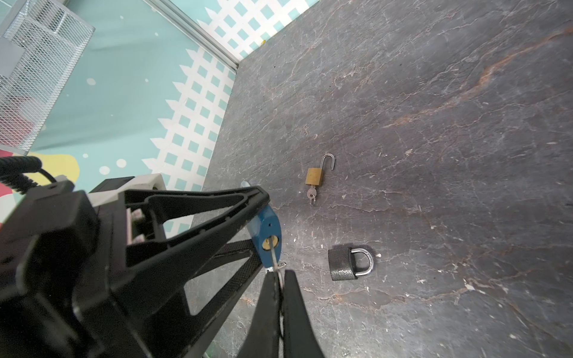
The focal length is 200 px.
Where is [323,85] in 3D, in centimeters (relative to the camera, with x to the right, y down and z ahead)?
(6.6, -15.9, 36.0)

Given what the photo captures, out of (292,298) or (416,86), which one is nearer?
(292,298)

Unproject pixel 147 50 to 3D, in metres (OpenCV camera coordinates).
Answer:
(-0.400, -0.346, 0.555)

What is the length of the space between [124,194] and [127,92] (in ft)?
1.921

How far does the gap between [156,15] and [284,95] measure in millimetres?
495

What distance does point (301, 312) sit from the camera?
0.070 m

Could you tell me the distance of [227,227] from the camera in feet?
0.329

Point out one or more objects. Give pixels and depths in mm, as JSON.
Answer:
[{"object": "black padlock", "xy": [342, 263], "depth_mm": 232}, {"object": "key", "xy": [275, 261], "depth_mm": 132}, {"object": "desk", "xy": [434, 155], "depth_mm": 213}, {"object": "opened brass padlock", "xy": [315, 177], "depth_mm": 299}]

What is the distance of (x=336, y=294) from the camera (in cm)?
24.1

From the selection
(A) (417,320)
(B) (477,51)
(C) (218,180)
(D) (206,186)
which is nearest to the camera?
(A) (417,320)

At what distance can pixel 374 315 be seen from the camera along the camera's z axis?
8.23 inches

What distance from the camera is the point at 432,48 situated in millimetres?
245

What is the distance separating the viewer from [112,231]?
84 millimetres

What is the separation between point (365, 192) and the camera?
0.252 m

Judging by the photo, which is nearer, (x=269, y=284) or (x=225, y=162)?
(x=269, y=284)

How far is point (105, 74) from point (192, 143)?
0.259 meters

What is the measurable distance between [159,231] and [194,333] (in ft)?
0.166

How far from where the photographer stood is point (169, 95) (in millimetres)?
597
